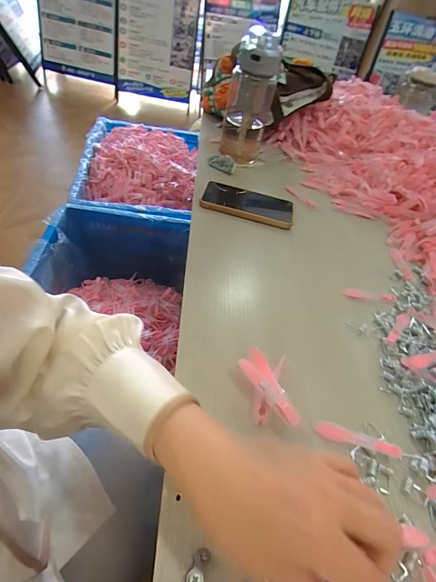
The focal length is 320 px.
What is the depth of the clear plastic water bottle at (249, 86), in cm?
60.2
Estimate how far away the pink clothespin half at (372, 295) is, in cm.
45.3
